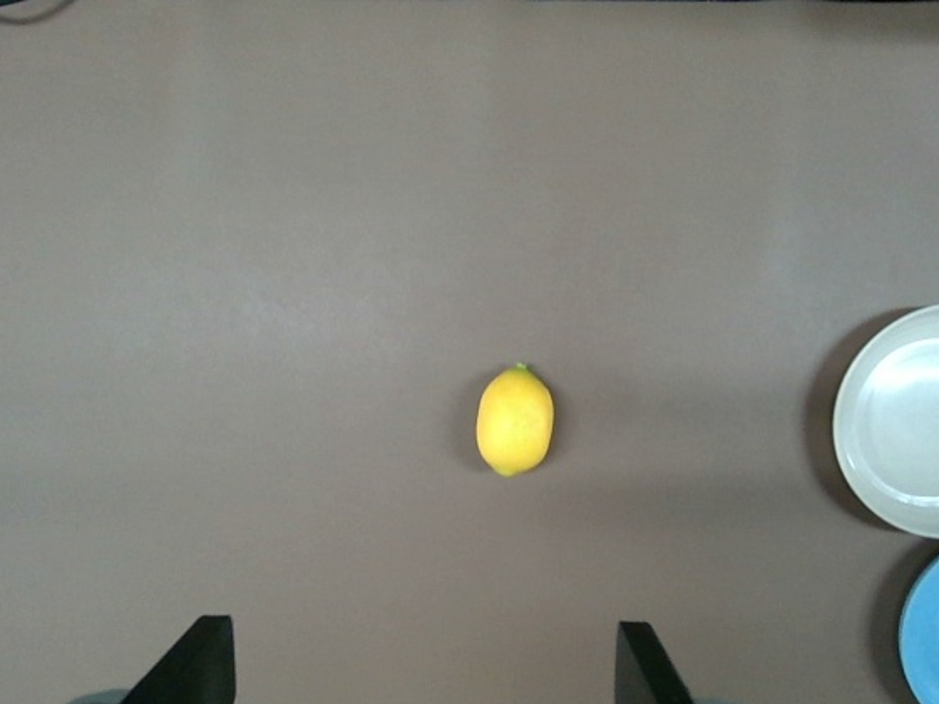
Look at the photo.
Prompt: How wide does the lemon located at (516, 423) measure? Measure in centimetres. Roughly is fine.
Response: About 6 centimetres.

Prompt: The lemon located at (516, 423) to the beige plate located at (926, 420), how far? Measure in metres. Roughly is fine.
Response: Roughly 0.35 metres in a straight line.

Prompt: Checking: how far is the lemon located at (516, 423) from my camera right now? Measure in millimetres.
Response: 514 millimetres or so.

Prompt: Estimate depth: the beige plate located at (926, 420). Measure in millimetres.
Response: That's 544 millimetres.

